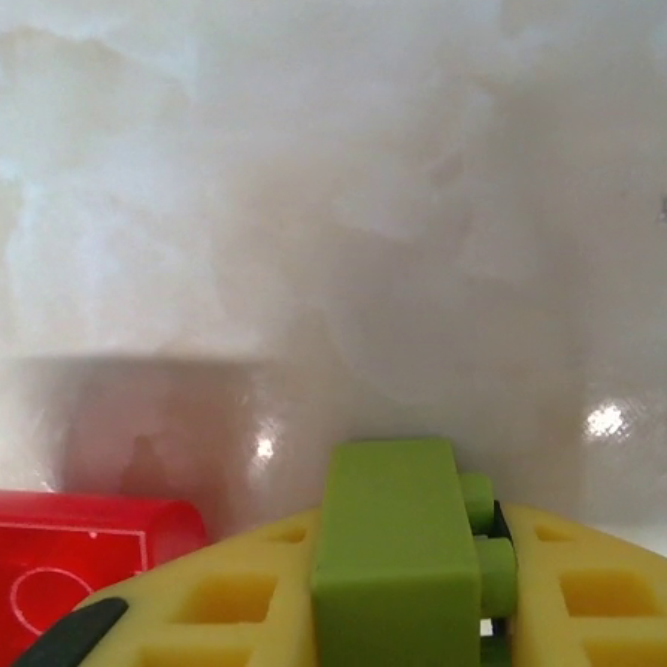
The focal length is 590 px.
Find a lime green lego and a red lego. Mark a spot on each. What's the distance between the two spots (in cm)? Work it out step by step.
Lime green lego: at (405, 584), depth ≈ 6.7 cm
Red lego: at (23, 555), depth ≈ 8.0 cm
Offset across the image ≈ 5.3 cm
Depth offset = 8.0 − 6.7 = 1.3 cm
Total distance = √(offset across the image² + depth offset²) = √(5.3² + 1.3²) = 5.5 cm
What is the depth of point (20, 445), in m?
0.100
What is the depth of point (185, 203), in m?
0.088
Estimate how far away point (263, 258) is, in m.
0.090
